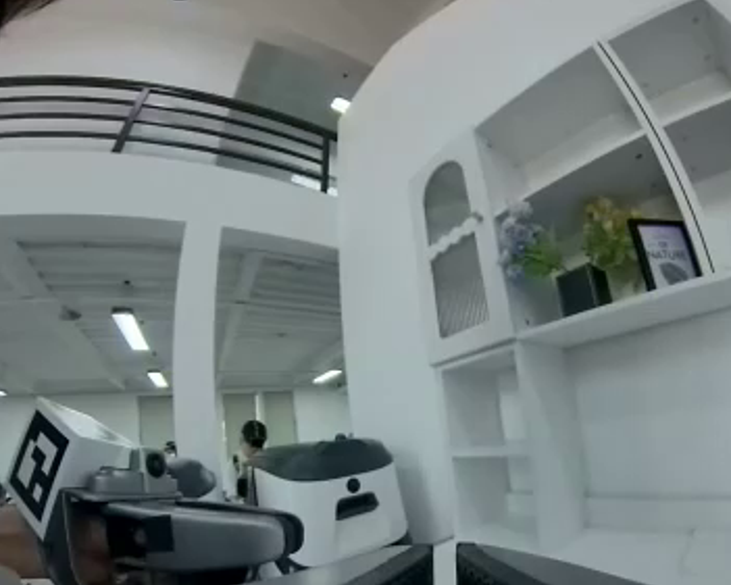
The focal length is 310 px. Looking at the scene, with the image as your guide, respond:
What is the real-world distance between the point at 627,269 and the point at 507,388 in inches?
20.12

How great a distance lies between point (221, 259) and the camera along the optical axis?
8.480ft

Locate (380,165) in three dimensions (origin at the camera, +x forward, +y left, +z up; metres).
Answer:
(1.975, -0.066, 0.772)

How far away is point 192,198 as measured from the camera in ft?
6.607

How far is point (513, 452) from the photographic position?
580 millimetres

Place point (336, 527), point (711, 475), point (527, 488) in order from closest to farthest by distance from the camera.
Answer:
point (711, 475) < point (527, 488) < point (336, 527)

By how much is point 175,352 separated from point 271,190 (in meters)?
1.228

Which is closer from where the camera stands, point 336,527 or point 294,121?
point 336,527

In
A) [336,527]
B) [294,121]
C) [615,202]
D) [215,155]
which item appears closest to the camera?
[615,202]

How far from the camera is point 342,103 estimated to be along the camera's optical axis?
3.052m

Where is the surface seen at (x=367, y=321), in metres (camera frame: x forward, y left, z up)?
(1.787, -0.009, -0.159)

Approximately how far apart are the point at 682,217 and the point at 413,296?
105.8 centimetres

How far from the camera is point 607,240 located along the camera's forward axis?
58.8cm

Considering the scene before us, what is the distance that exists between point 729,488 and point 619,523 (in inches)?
11.40

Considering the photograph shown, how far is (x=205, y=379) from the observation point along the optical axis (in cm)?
164.1

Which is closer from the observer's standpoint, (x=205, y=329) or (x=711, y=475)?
(x=711, y=475)

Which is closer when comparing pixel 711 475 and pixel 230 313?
pixel 711 475

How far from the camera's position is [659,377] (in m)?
0.497

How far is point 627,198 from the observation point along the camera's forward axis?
0.620 meters

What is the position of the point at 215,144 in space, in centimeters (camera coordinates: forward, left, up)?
(253.5, 119.8, 118.7)

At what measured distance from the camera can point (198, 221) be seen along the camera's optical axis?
1980 millimetres

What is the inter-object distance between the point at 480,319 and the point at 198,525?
70.3 centimetres

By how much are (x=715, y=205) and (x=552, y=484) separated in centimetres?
77.1
